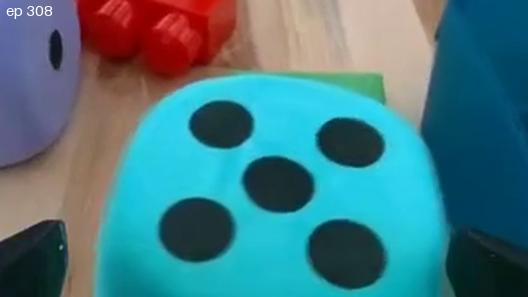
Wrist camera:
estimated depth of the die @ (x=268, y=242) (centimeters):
11.6
